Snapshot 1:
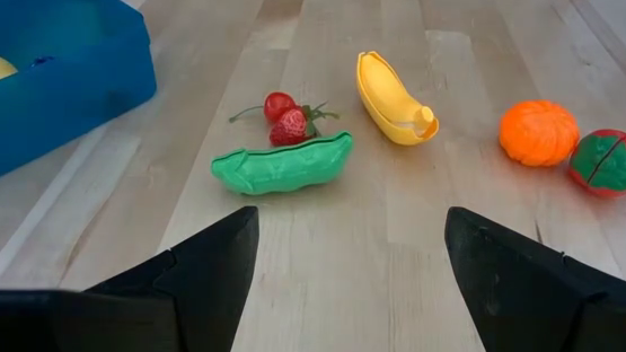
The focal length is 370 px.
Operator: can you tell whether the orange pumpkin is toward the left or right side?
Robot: right
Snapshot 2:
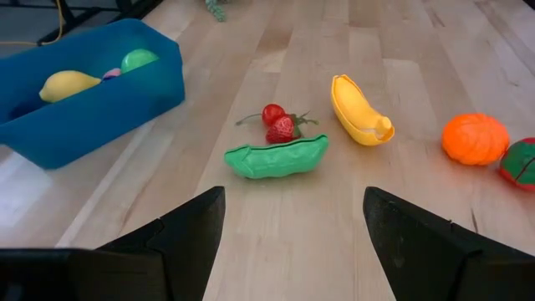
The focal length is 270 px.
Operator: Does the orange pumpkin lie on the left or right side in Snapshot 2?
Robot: right
